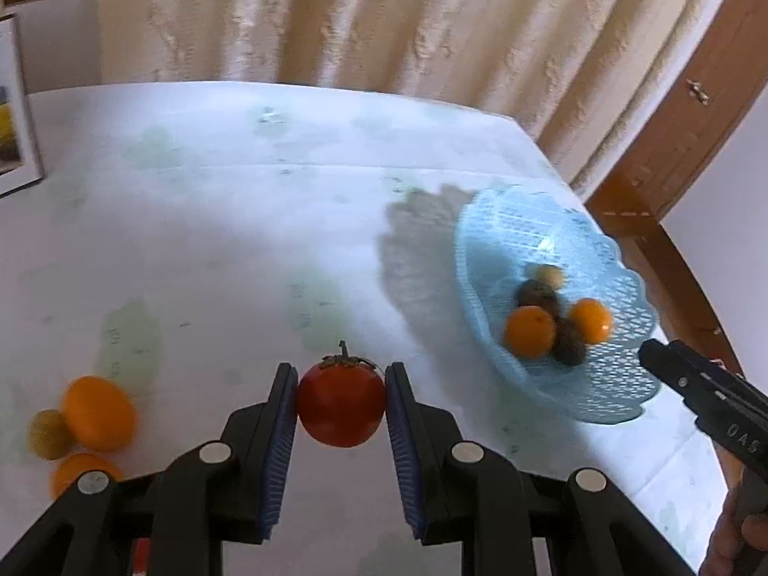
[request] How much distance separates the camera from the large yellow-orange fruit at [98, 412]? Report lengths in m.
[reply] Approx. 0.168 m.
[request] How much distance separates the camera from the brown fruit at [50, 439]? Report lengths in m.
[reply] Approx. 0.156 m.
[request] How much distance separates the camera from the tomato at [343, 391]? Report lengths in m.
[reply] Approx. 0.114 m.
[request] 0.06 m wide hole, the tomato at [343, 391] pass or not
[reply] Yes.
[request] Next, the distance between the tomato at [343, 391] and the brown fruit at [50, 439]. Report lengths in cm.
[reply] Approx. 16.1 cm.
